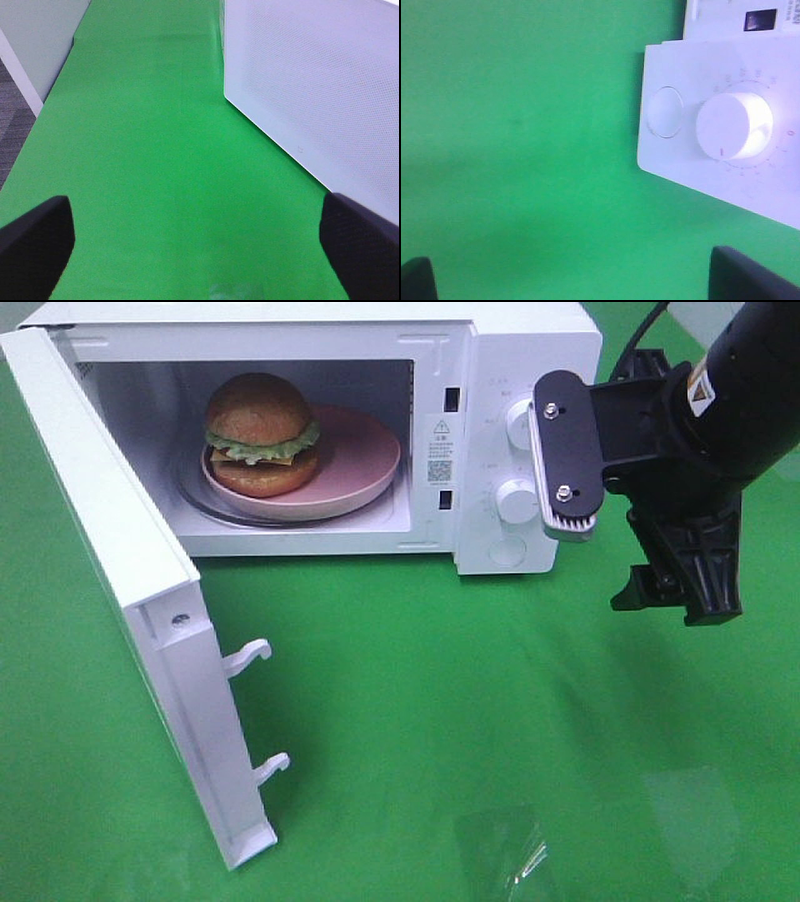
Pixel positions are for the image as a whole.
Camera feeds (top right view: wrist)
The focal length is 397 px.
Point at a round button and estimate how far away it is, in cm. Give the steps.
Location: (665, 113)
Edge pixels: (665, 86), (665, 137)
Apparent size = 137 - 86 = 51 px
Real size ≈ 3.4 cm
Depth = focal length · real size / apparent size = 397 · 3.4 / 51 = 26.5 cm
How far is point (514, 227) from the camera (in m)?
0.295
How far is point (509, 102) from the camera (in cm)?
26.7
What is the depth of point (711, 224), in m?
0.394
